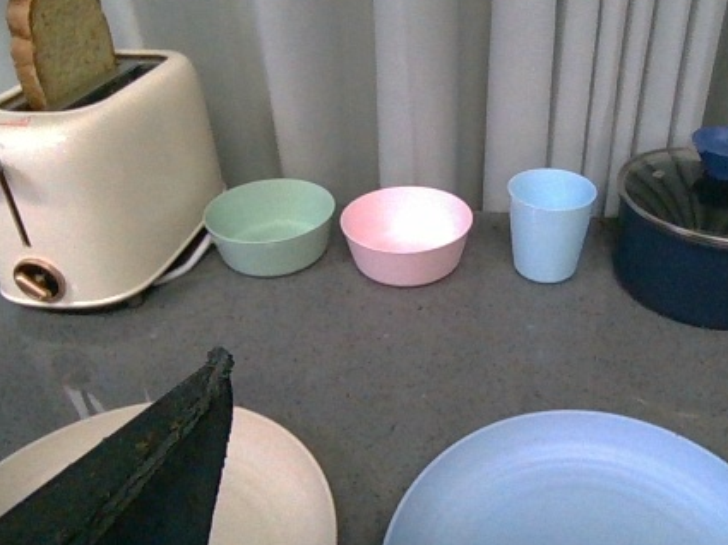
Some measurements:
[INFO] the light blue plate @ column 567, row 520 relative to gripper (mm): 57 right; 269 down; 178 forward
